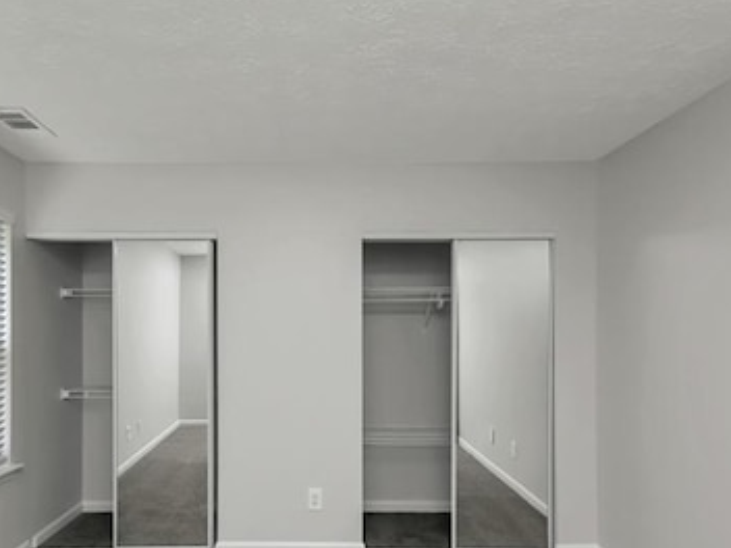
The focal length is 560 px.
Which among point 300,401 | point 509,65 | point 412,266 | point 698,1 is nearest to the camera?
point 698,1

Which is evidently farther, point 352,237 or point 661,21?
point 352,237

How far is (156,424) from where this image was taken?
3.33m

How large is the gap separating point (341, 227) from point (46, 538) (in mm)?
2764

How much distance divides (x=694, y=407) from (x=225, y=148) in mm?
2717

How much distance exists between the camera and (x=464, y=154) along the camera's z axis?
345cm

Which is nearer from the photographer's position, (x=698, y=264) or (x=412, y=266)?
(x=698, y=264)

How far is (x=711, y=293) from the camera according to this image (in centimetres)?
264

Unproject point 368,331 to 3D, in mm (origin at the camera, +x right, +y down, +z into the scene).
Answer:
(4, 440, 4168)

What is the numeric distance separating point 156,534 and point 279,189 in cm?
228

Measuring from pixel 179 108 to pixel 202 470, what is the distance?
2104 millimetres

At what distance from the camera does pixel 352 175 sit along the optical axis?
3548 millimetres

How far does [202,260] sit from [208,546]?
1782 millimetres

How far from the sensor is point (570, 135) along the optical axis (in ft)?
10.5

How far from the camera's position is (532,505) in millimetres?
3489

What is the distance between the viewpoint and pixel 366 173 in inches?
140

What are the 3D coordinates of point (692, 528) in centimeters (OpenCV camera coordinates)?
(149, 119, 264)

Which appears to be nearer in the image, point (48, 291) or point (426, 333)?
point (48, 291)

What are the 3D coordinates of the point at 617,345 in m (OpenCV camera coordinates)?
(1.43, 0.43, 3.35)

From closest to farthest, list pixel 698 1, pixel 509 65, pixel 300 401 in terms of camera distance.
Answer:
pixel 698 1, pixel 509 65, pixel 300 401

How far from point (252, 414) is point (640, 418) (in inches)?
85.7

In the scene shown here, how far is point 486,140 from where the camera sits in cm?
322

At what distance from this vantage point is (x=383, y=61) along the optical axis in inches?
89.2
